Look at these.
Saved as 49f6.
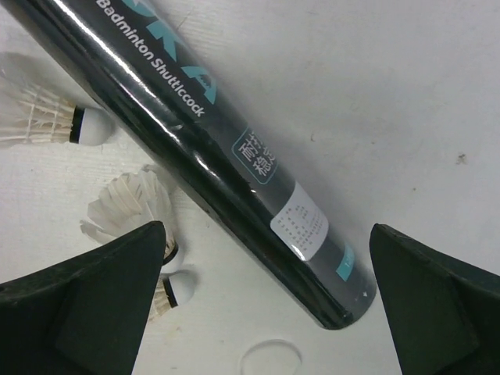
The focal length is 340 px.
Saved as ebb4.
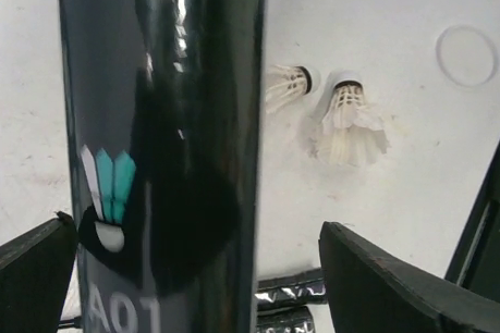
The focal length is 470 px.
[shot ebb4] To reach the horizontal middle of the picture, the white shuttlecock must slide left.
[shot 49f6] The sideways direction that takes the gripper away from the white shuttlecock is right.
